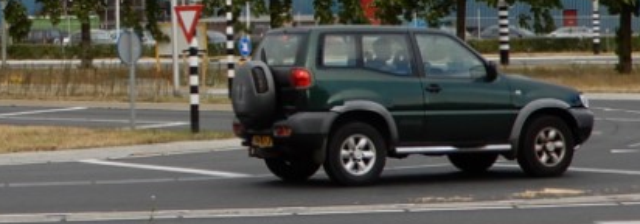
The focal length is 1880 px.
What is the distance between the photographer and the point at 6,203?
17.8 meters

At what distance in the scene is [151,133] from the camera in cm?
2786

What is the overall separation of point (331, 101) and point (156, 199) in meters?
2.05

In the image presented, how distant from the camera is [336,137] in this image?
61.7 feet

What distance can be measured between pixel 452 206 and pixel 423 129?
8.47ft

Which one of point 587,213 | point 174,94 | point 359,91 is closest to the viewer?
point 587,213

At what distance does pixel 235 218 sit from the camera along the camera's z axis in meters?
15.8

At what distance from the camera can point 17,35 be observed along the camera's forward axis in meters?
54.6

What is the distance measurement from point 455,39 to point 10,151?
8333mm

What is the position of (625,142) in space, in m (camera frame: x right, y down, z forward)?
(4.29, 0.43, 26.75)

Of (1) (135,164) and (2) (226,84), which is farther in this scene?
(2) (226,84)

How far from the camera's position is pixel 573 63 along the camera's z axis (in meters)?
60.0

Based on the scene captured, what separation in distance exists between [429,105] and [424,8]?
33581 mm

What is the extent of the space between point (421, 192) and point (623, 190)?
1.93m

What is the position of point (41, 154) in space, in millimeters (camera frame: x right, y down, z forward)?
(-3722, 571, 24941)

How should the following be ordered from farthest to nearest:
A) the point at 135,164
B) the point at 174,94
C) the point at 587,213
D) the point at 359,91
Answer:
the point at 174,94 > the point at 135,164 > the point at 359,91 > the point at 587,213

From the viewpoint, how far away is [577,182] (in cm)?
1933

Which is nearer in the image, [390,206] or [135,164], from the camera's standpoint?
[390,206]

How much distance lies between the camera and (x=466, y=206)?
16.6 m

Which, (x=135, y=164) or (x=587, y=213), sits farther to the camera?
(x=135, y=164)

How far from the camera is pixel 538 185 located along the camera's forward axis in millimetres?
18950

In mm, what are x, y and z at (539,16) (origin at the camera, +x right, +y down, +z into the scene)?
(6297, -2743, 54373)

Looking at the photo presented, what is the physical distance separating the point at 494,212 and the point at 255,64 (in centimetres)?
373
